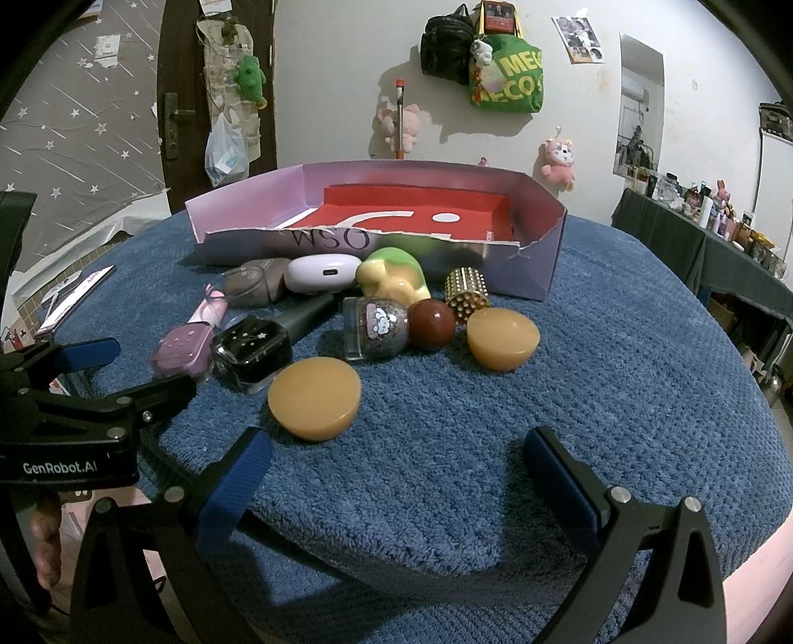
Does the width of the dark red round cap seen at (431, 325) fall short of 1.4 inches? yes
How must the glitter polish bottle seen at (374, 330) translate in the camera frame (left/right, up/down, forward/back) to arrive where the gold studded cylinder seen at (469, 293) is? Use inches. 1.9 inches to the right, then 0.8 inches up, then 0.9 inches forward
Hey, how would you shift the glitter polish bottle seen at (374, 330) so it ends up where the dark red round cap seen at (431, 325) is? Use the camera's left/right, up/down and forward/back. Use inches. 1.1 inches to the right, then 0.1 inches up, then 0.4 inches forward
